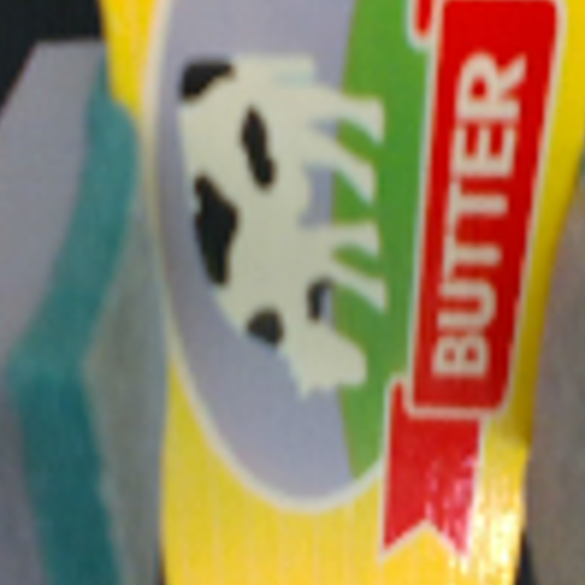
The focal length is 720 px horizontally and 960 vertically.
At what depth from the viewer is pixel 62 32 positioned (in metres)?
0.13

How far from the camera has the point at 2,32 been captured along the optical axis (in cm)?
13.1

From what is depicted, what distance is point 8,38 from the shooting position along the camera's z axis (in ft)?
0.43

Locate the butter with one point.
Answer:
(345,262)

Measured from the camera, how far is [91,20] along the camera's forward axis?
131 millimetres
